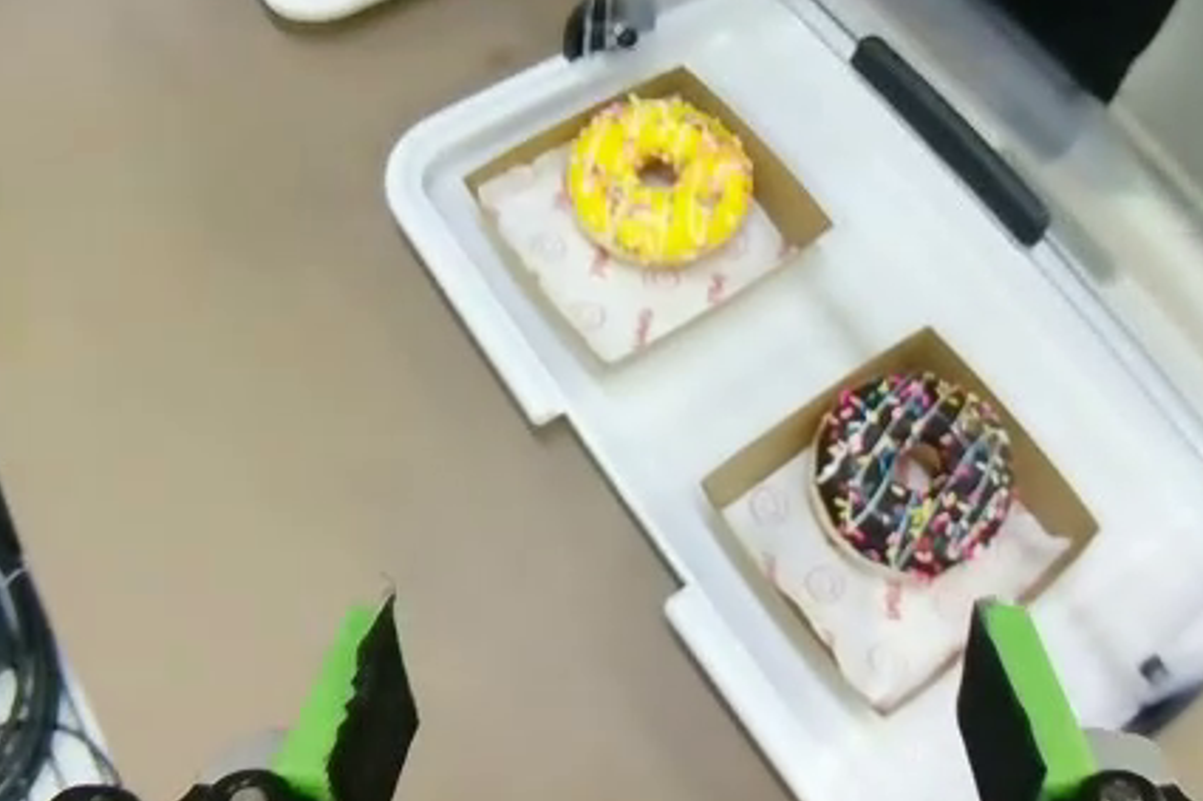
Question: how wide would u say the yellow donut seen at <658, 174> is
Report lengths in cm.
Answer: 9.3 centimeters.

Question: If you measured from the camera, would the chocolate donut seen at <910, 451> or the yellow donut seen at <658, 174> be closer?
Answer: The chocolate donut.

